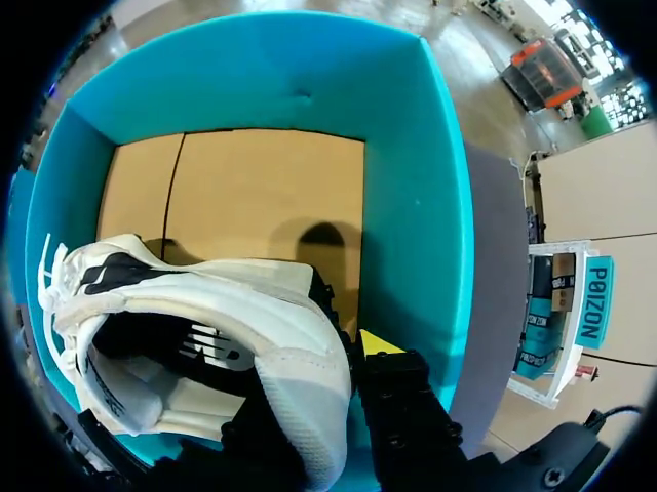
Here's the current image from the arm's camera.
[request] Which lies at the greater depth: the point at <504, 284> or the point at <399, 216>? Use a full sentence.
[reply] Depth comparison of the point at <504, 284> and the point at <399, 216>: the farther is the point at <504, 284>.
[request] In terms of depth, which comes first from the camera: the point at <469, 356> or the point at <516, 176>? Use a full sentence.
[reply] Out of the point at <469, 356> and the point at <516, 176>, closest to the camera is the point at <469, 356>.
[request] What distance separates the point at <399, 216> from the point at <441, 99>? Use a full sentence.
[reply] The distance separating the point at <399, 216> and the point at <441, 99> is roughly 0.078 metres.
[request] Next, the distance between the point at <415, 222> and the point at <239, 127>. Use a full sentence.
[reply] The point at <239, 127> lies at a distance from the point at <415, 222> of about 0.204 metres.
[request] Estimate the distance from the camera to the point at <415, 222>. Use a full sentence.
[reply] From the look of it, the point at <415, 222> is 0.116 metres from the camera.
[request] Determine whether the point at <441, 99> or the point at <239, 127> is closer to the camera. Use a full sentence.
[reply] When the point at <441, 99> and the point at <239, 127> are compared by distance to the camera, the closer is the point at <441, 99>.
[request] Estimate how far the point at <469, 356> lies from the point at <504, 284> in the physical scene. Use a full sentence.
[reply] The direct distance between the point at <504, 284> and the point at <469, 356> works out to 0.121 metres.
